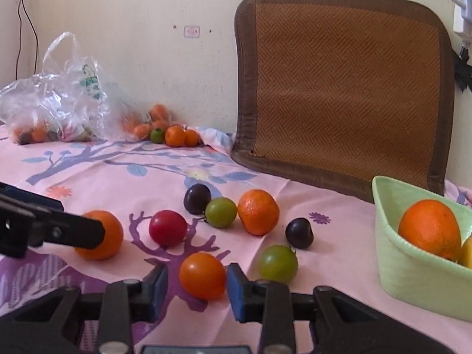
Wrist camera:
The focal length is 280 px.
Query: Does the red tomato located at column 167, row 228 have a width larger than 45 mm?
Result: No
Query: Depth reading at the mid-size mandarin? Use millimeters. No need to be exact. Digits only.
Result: 227
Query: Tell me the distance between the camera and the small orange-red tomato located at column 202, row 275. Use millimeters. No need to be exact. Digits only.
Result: 163
